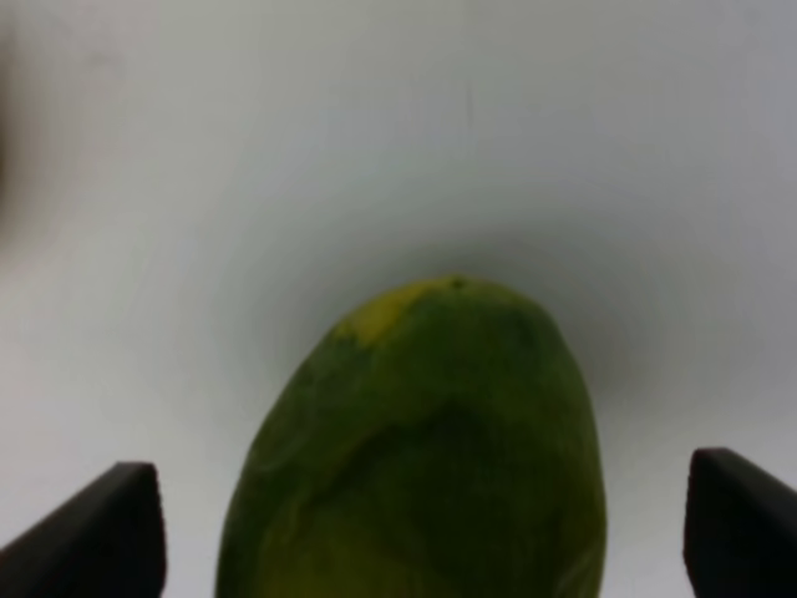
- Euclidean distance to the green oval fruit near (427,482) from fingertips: 16 mm
